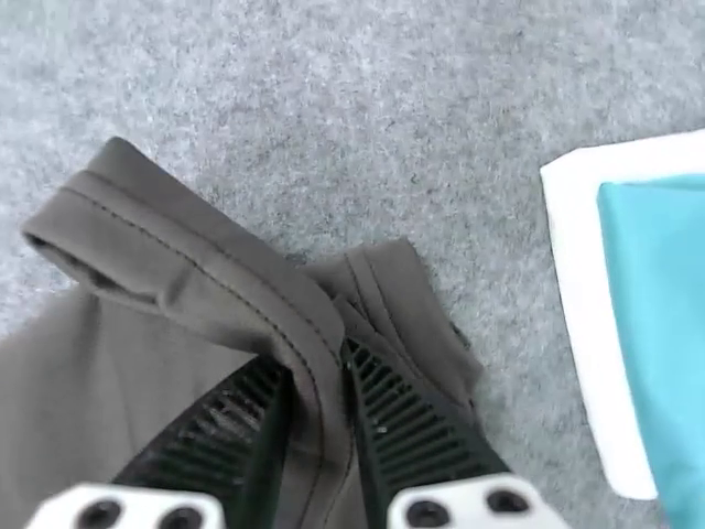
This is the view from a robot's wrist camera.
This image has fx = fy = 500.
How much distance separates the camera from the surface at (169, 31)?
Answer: It's roughly 19.0 cm from the lens.
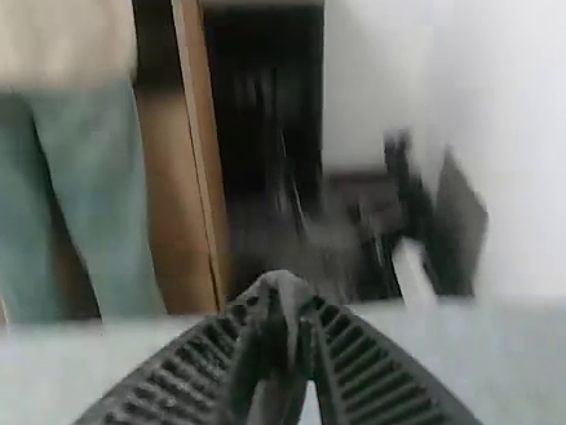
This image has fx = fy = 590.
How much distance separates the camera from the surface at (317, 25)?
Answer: It's roughly 146.7 cm from the lens.
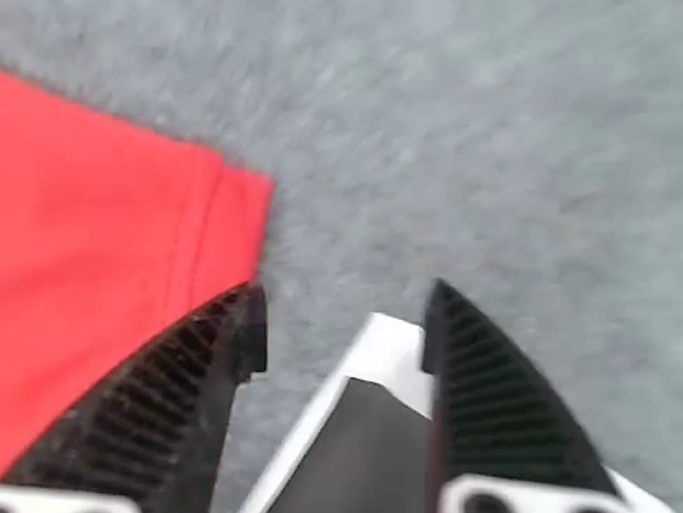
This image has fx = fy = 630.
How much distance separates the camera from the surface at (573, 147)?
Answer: It's roughly 24.9 cm from the lens.
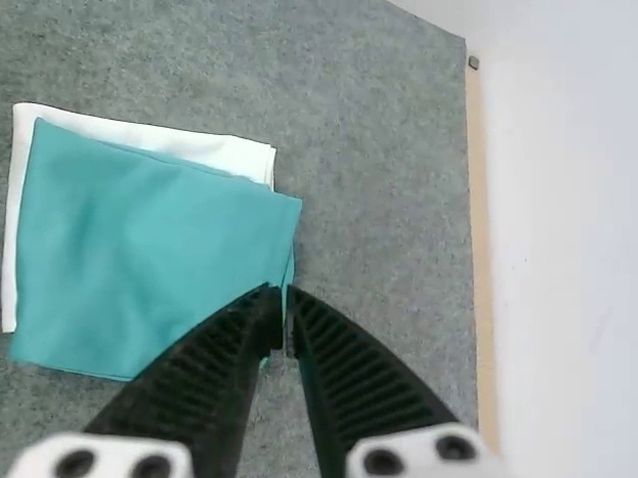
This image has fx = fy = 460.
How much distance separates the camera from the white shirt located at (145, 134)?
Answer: It's roughly 32.2 cm from the lens.
